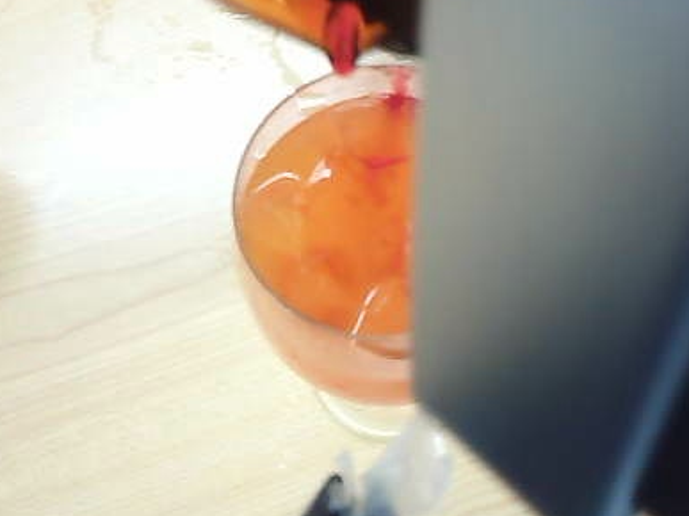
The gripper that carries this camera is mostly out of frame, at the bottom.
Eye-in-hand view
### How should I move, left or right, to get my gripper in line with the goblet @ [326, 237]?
left

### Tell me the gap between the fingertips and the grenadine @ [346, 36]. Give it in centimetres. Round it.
7

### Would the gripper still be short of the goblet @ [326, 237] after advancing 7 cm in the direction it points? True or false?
True.

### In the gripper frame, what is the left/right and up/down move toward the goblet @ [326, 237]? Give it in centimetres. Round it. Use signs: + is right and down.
-2, 2

